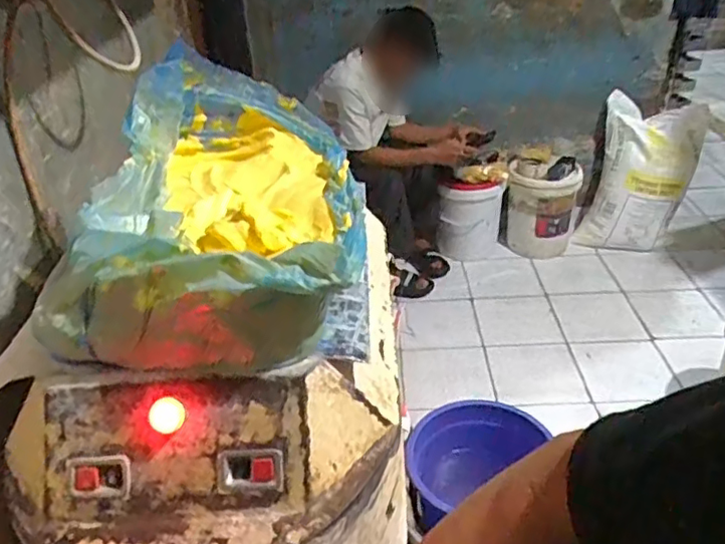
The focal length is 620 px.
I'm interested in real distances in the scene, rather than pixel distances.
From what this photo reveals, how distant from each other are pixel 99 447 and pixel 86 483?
0.106ft

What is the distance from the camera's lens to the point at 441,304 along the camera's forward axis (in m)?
2.227

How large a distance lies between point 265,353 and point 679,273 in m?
2.265

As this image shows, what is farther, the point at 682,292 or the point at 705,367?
the point at 682,292

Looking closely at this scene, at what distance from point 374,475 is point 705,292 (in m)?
2.133

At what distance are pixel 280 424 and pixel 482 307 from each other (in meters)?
1.772

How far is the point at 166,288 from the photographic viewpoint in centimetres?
50.3

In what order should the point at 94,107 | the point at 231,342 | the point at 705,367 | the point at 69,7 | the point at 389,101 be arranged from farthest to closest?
the point at 389,101
the point at 705,367
the point at 94,107
the point at 69,7
the point at 231,342

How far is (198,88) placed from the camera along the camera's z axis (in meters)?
0.748

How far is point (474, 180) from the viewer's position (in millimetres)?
2336

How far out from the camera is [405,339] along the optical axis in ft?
6.968

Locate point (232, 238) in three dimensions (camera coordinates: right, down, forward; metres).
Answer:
(-0.127, -0.033, 0.605)

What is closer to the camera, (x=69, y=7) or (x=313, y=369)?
(x=313, y=369)

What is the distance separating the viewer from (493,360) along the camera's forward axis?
2.014 metres

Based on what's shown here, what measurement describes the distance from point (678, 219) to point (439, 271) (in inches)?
40.74

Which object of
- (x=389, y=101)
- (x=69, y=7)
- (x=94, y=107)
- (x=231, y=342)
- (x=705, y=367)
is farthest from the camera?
(x=389, y=101)

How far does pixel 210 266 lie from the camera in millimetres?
495

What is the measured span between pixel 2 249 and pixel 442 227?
1.875m

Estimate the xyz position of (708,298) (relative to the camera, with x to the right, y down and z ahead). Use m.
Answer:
(1.268, 0.098, 2.263)

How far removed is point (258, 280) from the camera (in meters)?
0.482

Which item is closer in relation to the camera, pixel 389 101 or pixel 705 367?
pixel 705 367

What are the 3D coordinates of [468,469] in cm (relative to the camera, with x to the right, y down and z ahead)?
(25.5, 47.6, 148.9)

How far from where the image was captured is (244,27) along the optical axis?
204.5 centimetres
